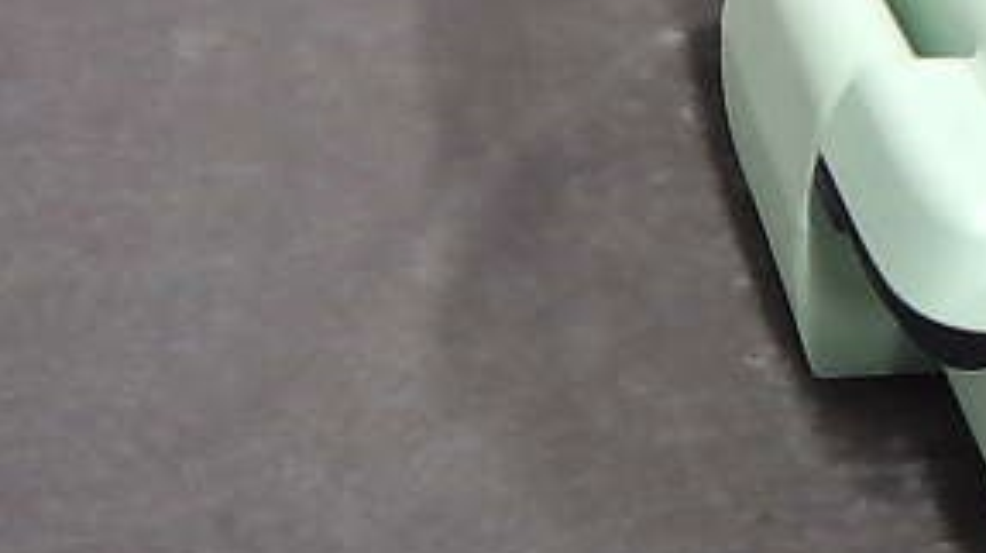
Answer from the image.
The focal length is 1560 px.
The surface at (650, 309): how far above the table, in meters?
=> 0.000
